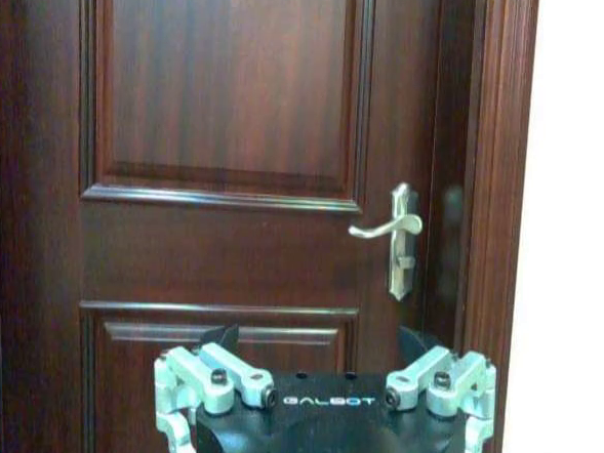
farther from lens, the spot at pixel (476, 81) or the spot at pixel (296, 187): The spot at pixel (296, 187).
camera-to-spot at pixel (0, 381) distance: 56.8 centimetres.
depth reading for the spot at pixel (281, 179): 57.4 centimetres.
Euclidean distance the spot at pixel (175, 333) to the spot at pixel (0, 381): 29.9 centimetres.
the spot at pixel (387, 38) observed depth: 56.8 centimetres.
